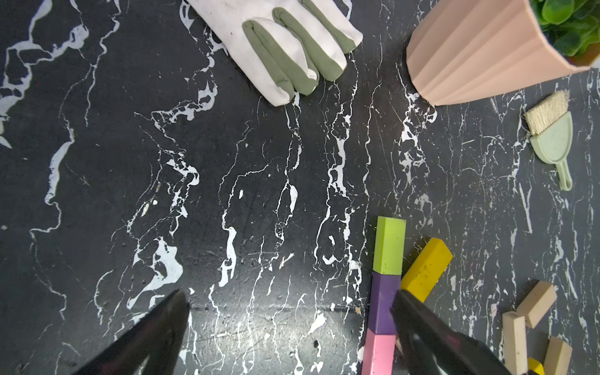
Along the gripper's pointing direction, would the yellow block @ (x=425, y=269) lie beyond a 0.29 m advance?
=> nope
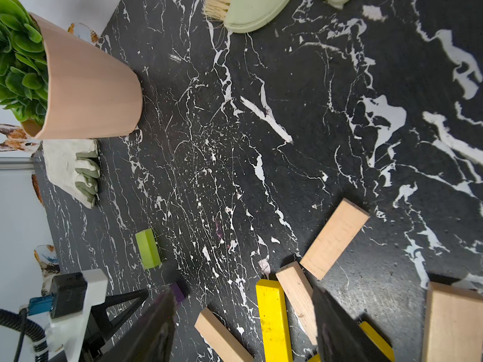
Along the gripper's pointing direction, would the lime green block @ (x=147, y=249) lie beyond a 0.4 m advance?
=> nope
